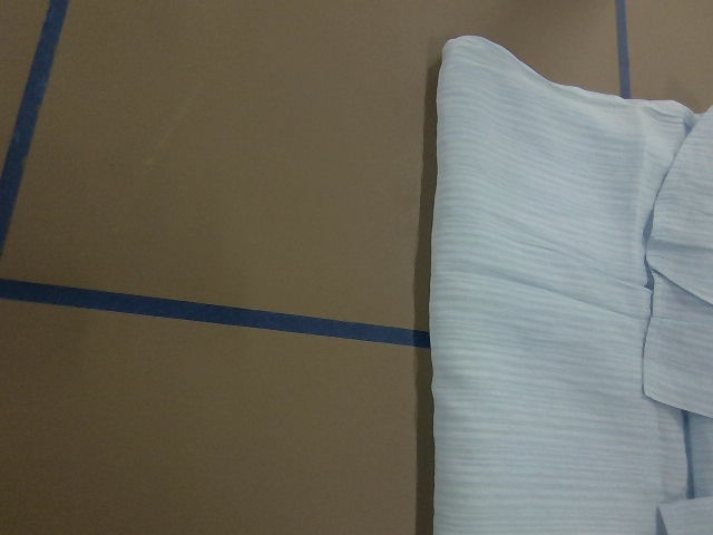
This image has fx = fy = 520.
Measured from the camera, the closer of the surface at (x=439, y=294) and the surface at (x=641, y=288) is the surface at (x=439, y=294).
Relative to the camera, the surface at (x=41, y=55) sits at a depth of 287 mm.
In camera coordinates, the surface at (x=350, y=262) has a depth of 310 mm.
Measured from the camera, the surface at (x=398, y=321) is 311 mm away.
